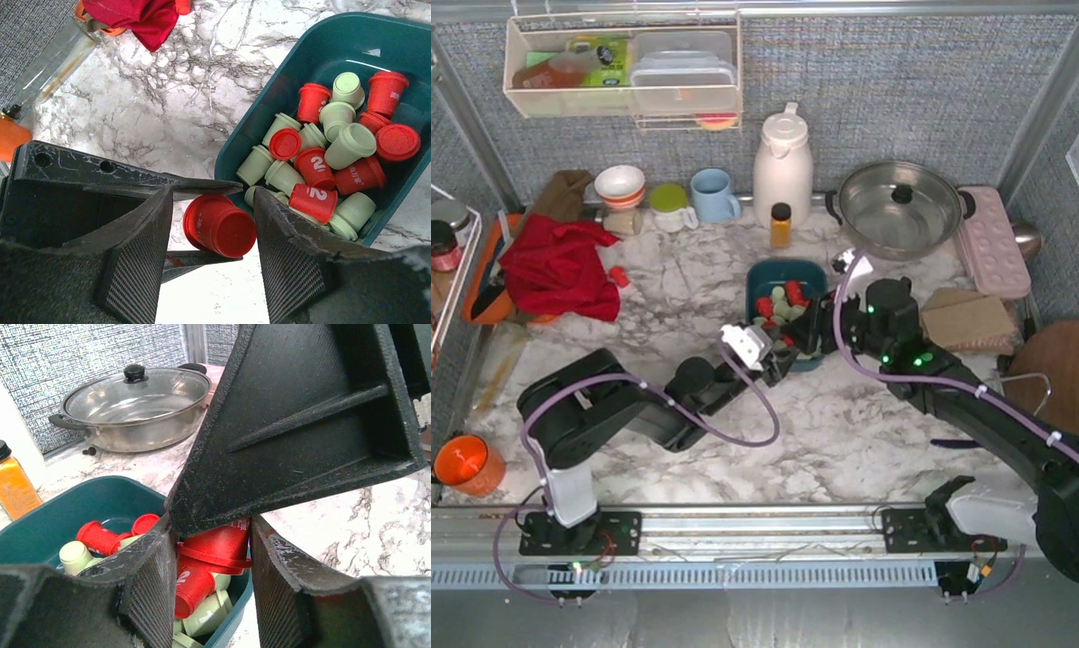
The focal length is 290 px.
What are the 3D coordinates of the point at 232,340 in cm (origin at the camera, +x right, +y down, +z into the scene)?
(4.3, -36.5, 72.1)

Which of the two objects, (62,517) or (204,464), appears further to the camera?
(62,517)

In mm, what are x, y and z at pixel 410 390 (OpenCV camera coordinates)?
(62, -30, 90)

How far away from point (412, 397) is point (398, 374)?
0.068 feet

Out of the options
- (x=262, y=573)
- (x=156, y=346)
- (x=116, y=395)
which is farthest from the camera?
(x=156, y=346)

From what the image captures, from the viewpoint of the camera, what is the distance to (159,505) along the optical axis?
0.325 metres

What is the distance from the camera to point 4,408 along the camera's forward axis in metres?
0.390

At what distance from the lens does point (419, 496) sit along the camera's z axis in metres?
0.386

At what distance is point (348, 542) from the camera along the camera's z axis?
0.334m

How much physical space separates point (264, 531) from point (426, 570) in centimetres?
28.3

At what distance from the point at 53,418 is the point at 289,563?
48.4 cm

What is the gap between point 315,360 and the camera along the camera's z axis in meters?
0.087

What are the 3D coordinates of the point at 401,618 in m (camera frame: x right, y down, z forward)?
(0.021, 0.015, 0.032)

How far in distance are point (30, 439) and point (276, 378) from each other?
0.458 m

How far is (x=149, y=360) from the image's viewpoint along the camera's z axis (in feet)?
2.322

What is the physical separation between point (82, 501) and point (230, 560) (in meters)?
0.283

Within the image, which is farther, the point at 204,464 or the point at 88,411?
the point at 88,411

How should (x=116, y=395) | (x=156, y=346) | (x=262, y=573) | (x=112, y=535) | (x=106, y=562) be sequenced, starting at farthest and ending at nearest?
(x=156, y=346)
(x=116, y=395)
(x=112, y=535)
(x=262, y=573)
(x=106, y=562)

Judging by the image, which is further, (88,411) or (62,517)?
(88,411)

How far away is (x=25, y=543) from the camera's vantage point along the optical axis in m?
0.311

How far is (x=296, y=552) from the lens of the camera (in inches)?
3.63

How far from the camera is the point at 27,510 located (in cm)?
39.3

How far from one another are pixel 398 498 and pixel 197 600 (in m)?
0.312
